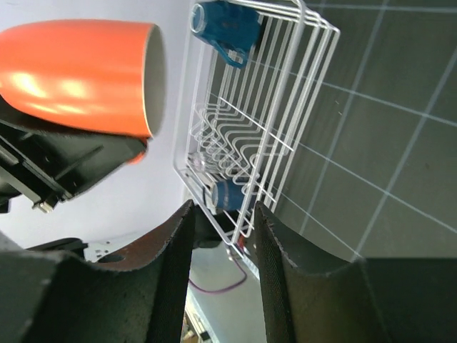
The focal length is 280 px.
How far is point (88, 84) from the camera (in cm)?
17.4
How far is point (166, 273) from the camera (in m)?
0.079
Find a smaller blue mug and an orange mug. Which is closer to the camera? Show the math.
Smaller blue mug: pixel (227, 25), depth ≈ 49.7 cm
Orange mug: pixel (91, 75), depth ≈ 17.2 cm
Compare the depths: 17.2 < 49.7
Closer to the camera: orange mug
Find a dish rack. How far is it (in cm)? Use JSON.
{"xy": [241, 119], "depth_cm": 63.2}
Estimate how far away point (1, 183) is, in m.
0.233
